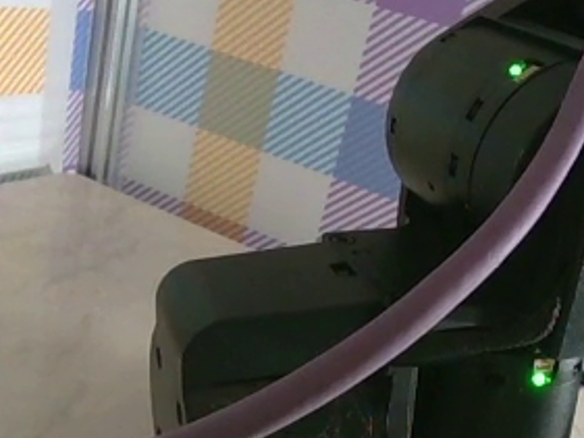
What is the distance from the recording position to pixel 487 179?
0.19 metres

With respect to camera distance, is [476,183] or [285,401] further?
[476,183]

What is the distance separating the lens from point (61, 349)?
22.43 inches

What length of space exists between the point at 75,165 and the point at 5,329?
43.7 centimetres

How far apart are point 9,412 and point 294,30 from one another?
516 millimetres

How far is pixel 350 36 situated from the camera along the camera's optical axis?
83.5 centimetres

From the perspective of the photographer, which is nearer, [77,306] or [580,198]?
[580,198]

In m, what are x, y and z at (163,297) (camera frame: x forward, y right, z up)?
(0.209, -0.033, -0.020)

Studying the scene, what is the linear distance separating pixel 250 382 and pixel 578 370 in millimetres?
92

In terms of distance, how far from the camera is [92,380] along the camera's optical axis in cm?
54.0

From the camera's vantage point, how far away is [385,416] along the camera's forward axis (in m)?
0.20

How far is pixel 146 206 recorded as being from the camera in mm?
878

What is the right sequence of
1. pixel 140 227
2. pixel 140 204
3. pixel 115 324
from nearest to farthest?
pixel 115 324 → pixel 140 227 → pixel 140 204

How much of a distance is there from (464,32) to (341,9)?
633mm

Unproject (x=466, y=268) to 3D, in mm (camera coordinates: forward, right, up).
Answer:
(162, 35, -10)

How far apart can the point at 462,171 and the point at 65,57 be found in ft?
2.61

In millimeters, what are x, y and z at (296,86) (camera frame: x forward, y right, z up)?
(873, 5, 137)

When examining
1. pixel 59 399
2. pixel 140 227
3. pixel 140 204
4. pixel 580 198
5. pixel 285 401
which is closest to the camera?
pixel 285 401

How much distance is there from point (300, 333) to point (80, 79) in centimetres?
82.0

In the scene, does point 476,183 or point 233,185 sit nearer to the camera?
point 476,183

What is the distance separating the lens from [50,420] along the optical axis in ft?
1.61

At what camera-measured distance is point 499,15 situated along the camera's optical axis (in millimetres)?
219

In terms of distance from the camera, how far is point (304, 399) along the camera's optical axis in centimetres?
15.5
